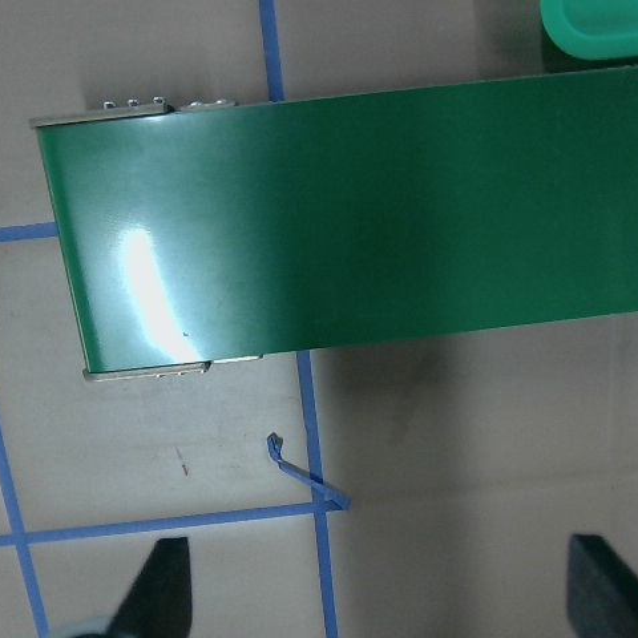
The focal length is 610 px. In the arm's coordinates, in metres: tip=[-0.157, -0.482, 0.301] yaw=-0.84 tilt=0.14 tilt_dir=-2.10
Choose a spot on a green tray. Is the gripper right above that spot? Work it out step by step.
Green tray: at (594, 29)
Where the gripper would land: (338, 326)
Gap right in the image ≈ 0.181 m
Gap up in the image ≈ 0.188 m
Image right, in the arm's axes = (cos(yaw), sin(yaw)) = (cos(-0.84), sin(-0.84)) = (0.667, -0.745)
Image up, in the arm's axes = (-sin(yaw), cos(yaw)) = (0.745, 0.667)
Move = gap right * image right + gap up * image up = 0.181 * (0.667, -0.745) + 0.188 * (0.745, 0.667) = (0.261, -0.009) m
Target = tip + move = (-0.157, -0.482) + (0.261, -0.009) = (0.104, -0.491) m
Length of the move = sqrt(0.261^2 + (-0.009)^2) = 0.261 m
Lined up (within 0.02 m)? 0.261 >= 0.02, so no
